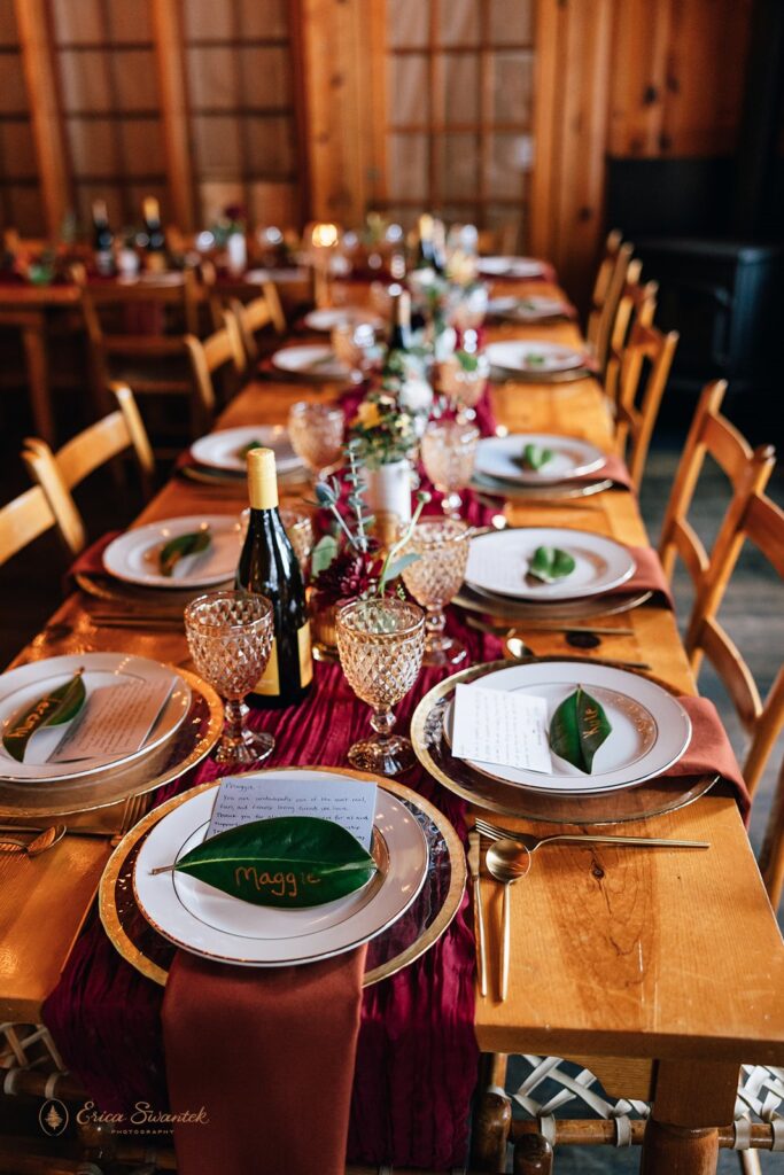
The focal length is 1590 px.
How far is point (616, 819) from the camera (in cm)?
153.2
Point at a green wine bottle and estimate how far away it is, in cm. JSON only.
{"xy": [277, 585], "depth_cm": 181.1}
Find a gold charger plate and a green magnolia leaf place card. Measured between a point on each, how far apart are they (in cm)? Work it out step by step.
Gold charger plate: at (381, 946), depth ≈ 137.3 cm
Green magnolia leaf place card: at (281, 863), depth ≈ 141.5 cm
Difference in the image plane ≈ 11.0 cm
Depth difference = 141.5 − 137.3 = 4.2 cm
Distance = √(difference in the image plane² + depth difference²) = √(11.0² + 4.2²) = 11.8 cm
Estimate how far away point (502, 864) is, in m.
1.494
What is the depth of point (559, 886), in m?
1.472
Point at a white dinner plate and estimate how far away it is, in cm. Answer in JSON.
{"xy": [273, 925], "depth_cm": 138.2}
